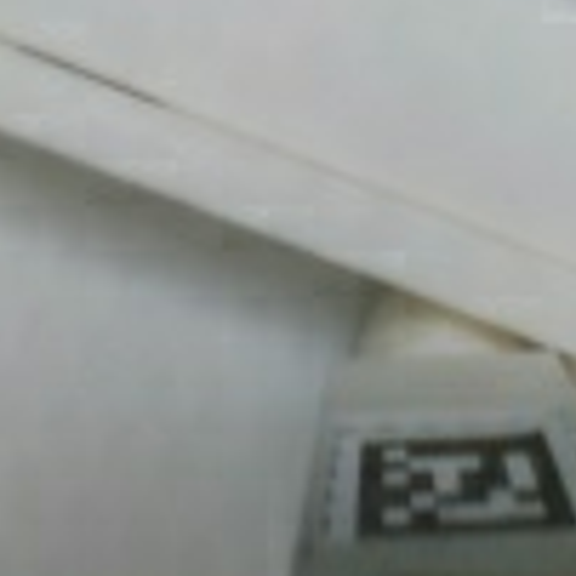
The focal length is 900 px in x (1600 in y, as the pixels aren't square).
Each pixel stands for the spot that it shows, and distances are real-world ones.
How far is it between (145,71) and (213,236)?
0.108 feet

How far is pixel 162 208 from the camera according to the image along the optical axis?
0.508 feet

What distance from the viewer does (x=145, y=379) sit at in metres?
0.159

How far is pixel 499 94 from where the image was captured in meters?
0.115

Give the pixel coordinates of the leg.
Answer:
(464, 516)

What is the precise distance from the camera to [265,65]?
121mm

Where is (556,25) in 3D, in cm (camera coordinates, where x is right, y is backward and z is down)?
(3.4, -11.3, -1.9)

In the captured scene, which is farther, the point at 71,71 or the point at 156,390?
the point at 156,390

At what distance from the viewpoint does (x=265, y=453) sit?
15.7 cm

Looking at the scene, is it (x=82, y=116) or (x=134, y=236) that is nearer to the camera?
(x=82, y=116)

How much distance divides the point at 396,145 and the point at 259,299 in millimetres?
42

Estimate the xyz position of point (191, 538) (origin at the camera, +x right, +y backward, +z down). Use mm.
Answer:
(-17, -162, 25)

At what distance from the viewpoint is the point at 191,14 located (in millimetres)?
122

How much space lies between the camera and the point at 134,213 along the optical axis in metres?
0.156

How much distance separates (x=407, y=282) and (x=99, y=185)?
6.0 cm

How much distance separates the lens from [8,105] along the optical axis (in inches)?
5.01

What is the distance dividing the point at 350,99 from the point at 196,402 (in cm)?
5.2

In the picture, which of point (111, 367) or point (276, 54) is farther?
point (111, 367)
